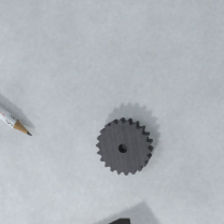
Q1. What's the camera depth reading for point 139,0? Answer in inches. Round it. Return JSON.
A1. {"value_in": 8}

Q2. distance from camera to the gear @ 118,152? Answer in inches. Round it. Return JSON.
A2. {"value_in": 9}

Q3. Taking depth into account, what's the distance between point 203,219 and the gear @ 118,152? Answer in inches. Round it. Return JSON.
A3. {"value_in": 4}

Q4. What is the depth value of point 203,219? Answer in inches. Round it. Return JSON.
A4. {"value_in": 9}

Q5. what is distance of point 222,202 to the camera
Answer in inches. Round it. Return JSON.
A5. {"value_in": 8}

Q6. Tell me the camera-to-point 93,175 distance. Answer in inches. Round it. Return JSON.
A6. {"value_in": 10}

